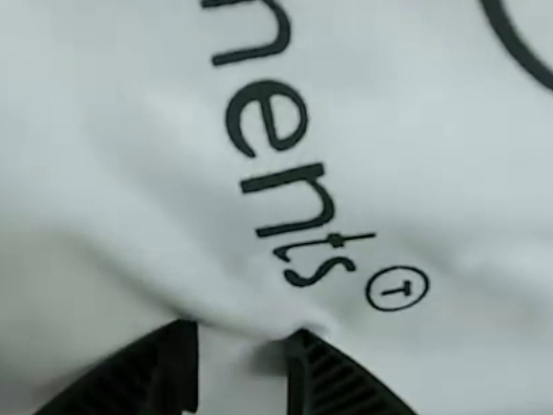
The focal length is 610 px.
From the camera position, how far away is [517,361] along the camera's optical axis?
0.19 metres

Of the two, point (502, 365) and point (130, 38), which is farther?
point (502, 365)

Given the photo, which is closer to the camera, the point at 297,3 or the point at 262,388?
the point at 297,3

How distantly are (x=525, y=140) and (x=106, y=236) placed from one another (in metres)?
0.10

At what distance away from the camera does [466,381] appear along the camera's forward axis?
19.3 centimetres

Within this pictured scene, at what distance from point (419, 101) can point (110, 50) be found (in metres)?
0.07

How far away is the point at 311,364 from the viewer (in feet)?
0.50

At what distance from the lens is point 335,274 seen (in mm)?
166

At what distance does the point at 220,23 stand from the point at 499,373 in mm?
136

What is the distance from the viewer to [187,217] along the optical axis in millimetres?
150

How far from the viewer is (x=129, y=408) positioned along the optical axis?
0.13 m

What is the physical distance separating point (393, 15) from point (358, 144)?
0.094ft

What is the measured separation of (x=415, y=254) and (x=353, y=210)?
0.02m

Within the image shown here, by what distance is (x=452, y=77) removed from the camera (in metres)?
0.14

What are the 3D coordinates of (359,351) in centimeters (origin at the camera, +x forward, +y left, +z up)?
(18.2, -2.5, -4.3)

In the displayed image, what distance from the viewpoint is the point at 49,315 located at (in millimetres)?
154

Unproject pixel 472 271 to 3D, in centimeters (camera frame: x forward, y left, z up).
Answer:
(17.1, -5.3, -1.8)

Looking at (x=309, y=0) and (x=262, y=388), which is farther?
(x=262, y=388)

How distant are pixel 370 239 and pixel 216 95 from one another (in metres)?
0.06

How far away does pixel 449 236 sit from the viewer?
16.4 centimetres

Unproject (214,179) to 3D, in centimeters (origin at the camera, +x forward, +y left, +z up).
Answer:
(14.6, 1.5, 0.7)
